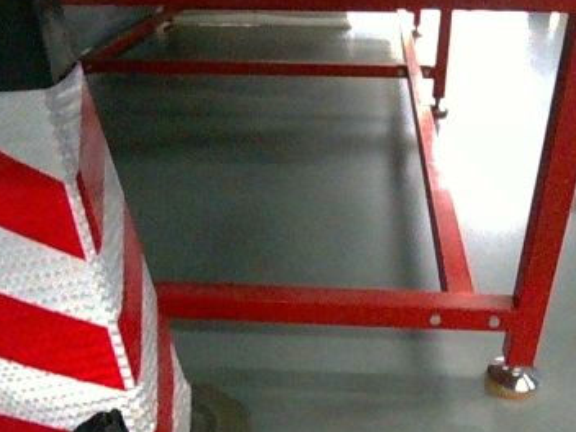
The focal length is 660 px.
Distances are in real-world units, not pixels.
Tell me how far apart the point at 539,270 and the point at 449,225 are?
28.9 cm

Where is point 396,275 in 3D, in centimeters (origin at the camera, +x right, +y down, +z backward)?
(20.7, 11.5, -123.7)

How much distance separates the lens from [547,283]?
85.0cm

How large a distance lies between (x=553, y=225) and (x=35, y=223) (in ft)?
1.956

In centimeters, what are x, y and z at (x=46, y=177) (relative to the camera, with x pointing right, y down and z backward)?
(-19.0, -2.9, -53.4)

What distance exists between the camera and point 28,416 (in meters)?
0.596

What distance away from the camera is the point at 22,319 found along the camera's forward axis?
1.859 feet

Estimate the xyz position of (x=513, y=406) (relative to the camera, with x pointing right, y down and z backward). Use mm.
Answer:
(323, 274, -904)

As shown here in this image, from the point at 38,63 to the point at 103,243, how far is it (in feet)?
0.509

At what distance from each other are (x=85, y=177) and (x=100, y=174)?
3.8 cm

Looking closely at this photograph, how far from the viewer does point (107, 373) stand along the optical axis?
0.592 metres

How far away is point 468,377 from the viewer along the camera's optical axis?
966 millimetres

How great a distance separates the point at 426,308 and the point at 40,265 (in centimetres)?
52.2

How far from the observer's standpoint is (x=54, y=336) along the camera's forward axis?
57.4cm

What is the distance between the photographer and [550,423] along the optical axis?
0.873 meters

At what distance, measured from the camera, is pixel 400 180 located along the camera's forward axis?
1651mm

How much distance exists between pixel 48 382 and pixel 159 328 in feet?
0.498

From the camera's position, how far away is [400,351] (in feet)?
3.382
